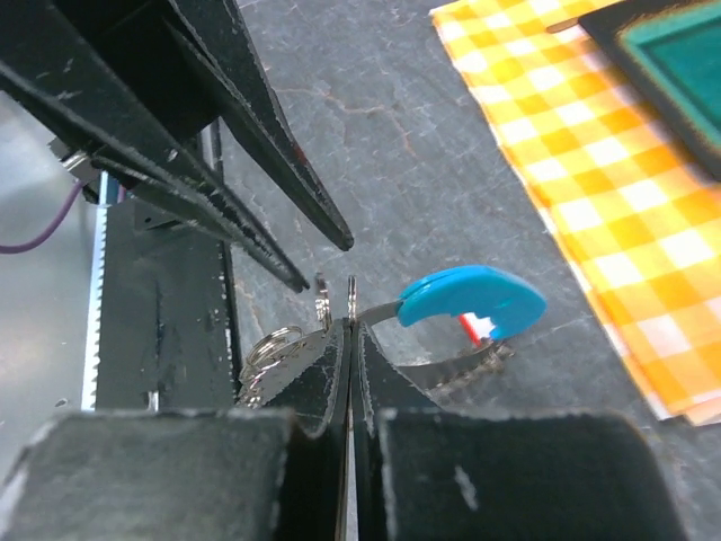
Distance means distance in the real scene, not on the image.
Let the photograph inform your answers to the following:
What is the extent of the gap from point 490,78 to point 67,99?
1.297ft

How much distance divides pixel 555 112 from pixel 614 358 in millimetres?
220

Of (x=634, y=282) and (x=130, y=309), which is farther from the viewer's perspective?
(x=130, y=309)

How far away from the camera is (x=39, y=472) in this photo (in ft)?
0.104

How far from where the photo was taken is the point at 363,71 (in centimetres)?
46.9

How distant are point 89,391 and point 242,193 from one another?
0.698 ft

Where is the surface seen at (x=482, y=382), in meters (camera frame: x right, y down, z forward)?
(0.083, 0.074, 0.294)

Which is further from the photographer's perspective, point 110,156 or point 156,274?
point 156,274

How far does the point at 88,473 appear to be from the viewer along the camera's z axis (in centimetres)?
3.2

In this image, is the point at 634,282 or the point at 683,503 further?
the point at 634,282

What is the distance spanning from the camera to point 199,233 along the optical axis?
0.405m

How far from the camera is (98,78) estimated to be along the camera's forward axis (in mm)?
109

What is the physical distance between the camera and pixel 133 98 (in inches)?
4.55

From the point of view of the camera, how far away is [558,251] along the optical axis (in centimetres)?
32.7

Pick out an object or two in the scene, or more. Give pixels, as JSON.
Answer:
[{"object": "blue-tagged key", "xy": [468, 298]}, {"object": "silvery coiled keyring", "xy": [261, 348]}, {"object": "small red-tagged key", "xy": [479, 327]}]

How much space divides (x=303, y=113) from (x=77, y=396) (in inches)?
13.05

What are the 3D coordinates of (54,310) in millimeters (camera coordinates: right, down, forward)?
(-277, 35, 398)

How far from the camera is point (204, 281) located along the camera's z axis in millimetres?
378
